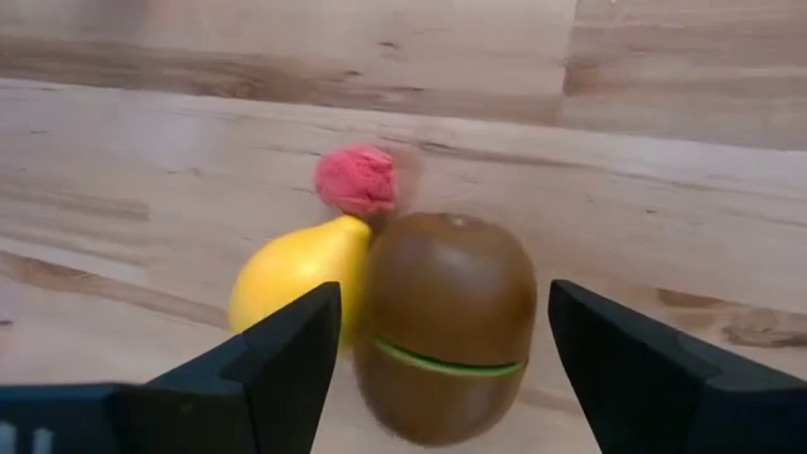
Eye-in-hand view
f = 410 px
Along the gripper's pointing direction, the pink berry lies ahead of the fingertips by 2.8 cm.
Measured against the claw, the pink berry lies left.
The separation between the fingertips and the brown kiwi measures 1.1 cm.
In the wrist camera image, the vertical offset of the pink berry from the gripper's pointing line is 2.6 cm up.
